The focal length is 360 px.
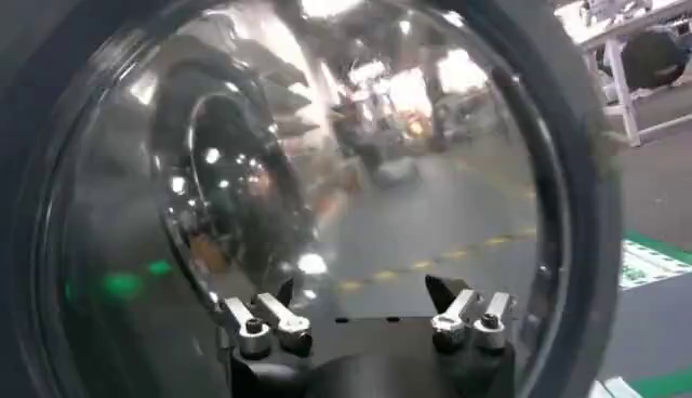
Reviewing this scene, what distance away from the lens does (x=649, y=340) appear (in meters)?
0.78

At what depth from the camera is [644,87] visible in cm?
372.5

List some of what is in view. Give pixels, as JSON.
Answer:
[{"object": "dryer door", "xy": [325, 162]}]

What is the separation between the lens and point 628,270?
41.55 inches

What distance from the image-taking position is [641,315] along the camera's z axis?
0.86 meters

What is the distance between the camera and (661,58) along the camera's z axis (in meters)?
3.66

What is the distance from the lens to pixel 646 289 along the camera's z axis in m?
0.94

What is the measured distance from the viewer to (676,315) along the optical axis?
81.5cm

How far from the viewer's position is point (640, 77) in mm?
3733
